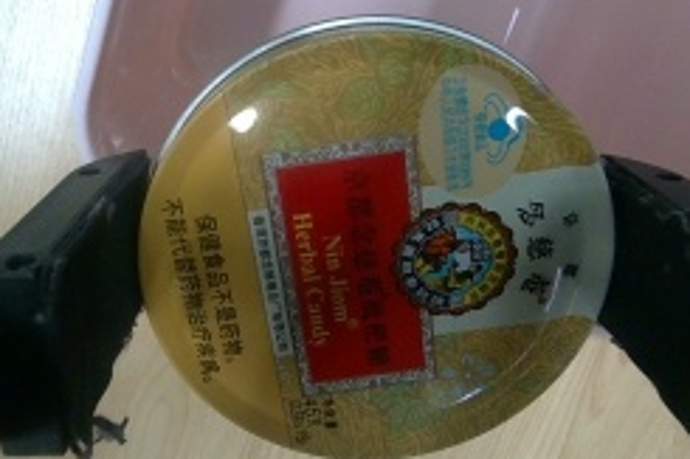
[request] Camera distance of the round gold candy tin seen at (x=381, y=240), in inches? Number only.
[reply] 3.3
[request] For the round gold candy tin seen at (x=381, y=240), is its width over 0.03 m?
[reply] Yes
